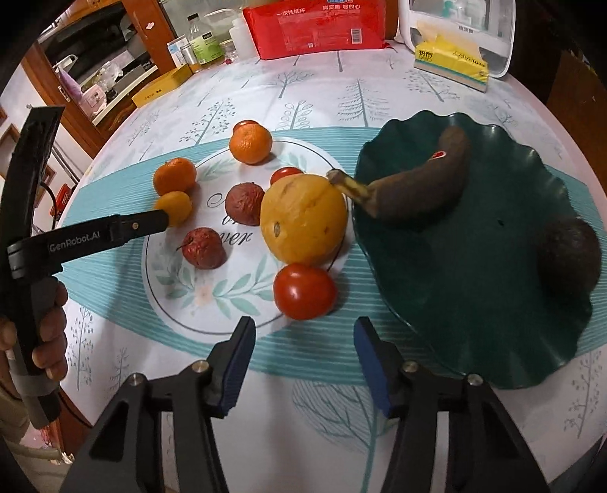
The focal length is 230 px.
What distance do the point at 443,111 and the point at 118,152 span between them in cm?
57.7

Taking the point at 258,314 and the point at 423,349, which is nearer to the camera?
the point at 423,349

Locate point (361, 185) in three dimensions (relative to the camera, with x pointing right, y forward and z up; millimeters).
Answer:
(33, 124, 43)

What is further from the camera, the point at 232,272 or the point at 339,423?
the point at 232,272

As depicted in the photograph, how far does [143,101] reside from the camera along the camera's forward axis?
0.44 metres

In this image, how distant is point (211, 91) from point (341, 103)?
28.7 centimetres

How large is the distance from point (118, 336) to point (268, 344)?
156mm

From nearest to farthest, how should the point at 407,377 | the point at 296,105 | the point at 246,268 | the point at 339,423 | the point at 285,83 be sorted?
the point at 407,377 → the point at 339,423 → the point at 246,268 → the point at 296,105 → the point at 285,83

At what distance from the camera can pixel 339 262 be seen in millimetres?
151

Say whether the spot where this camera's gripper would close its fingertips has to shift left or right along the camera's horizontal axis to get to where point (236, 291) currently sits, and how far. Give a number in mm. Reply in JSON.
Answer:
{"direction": "left", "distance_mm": 48}

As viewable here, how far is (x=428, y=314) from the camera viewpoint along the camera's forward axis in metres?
0.11

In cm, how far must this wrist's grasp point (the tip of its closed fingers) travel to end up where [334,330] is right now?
1.8

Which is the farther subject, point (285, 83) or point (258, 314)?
point (285, 83)

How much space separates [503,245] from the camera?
4.91 inches

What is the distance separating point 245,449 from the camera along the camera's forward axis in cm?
11.0

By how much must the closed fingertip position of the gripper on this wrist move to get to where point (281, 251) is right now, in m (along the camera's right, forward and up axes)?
(-0.014, 0.001, 0.042)

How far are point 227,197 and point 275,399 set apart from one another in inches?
5.56

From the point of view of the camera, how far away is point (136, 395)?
0.05 metres

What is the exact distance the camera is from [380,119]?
20.8 centimetres

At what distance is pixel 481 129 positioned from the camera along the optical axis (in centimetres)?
15.5

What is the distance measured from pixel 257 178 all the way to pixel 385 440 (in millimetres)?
224

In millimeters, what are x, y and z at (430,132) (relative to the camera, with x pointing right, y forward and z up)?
(116, 166, 119)

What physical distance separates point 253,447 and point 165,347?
0.326 feet

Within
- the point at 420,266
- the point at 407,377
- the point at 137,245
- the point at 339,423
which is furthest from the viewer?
the point at 137,245

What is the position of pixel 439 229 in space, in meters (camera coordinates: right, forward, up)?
(0.094, 0.141, 0.022)

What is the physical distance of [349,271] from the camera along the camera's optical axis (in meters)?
0.15

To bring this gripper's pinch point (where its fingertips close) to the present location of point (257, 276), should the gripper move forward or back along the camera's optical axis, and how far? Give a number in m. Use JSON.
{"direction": "forward", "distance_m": 0.029}
